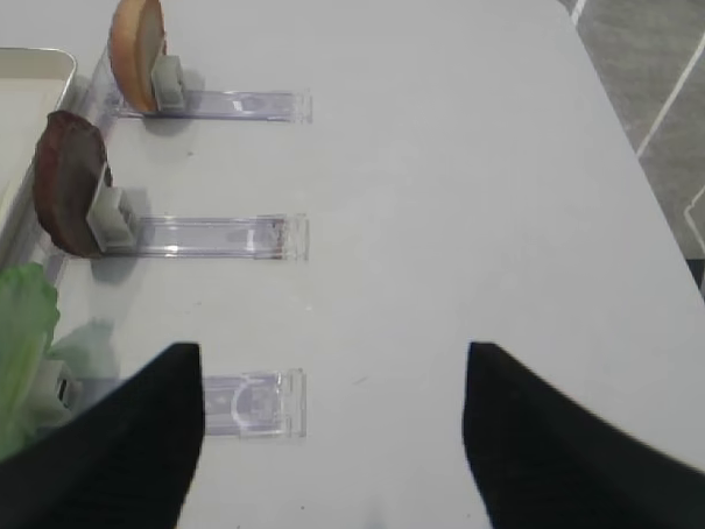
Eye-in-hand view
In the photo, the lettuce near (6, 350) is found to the left of the gripper.
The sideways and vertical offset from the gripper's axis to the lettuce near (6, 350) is 15.4cm left and 7.0cm down.
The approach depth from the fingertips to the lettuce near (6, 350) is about 13.2cm.
